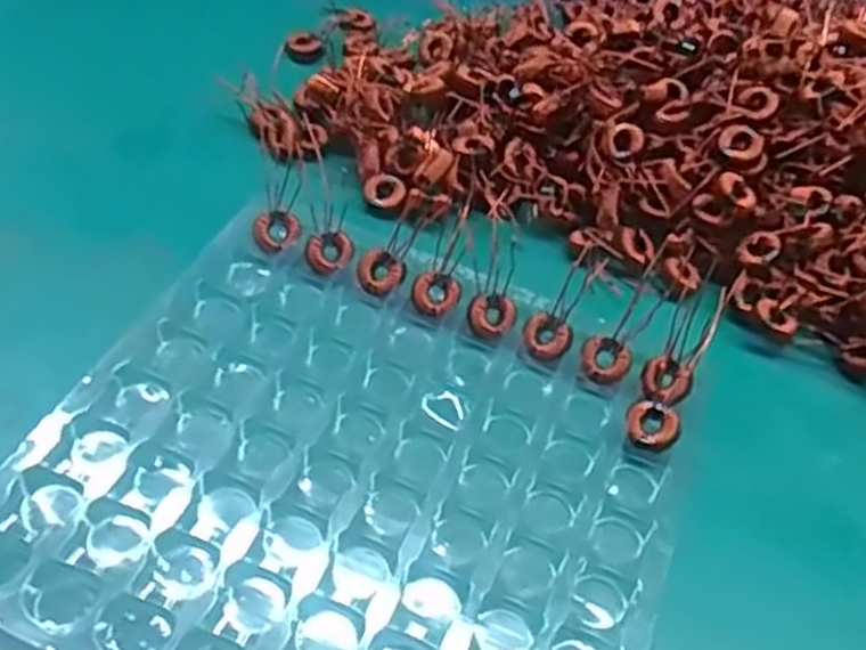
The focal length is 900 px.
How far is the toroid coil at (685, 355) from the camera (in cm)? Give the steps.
Endpoints: (707, 288), (656, 401)
Actual size ≈ 6.9 cm
Size in the image = √((707 − 656)² + (401 − 288)²) = 124 px
Depth = focal length × actual size ÷ size in the image = 900 × 6.9 ÷ 124 = 50.1 cm
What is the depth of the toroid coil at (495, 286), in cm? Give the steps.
Endpoints: (502, 224), (479, 338)
Actual size ≈ 6.6 cm
Size in the image = √((502 − 479)² + (338 − 224)²) = 116 px
Depth = focal length × actual size ÷ size in the image = 900 × 6.6 ÷ 116 = 51.2 cm
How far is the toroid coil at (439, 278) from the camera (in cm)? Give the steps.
Endpoints: (469, 208), (412, 305)
Actual size ≈ 6.5 cm
Size in the image = √((469 − 412)² + (305 − 208)²) = 113 px
Depth = focal length × actual size ÷ size in the image = 900 × 6.5 ÷ 113 = 51.8 cm
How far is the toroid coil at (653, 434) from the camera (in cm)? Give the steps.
Endpoints: (625, 426), (681, 426)
Actual size ≈ 2.9 cm
Size in the image = 681 − 625 = 56 px
Depth = focal length × actual size ÷ size in the image = 900 × 2.9 ÷ 56 = 46.6 cm
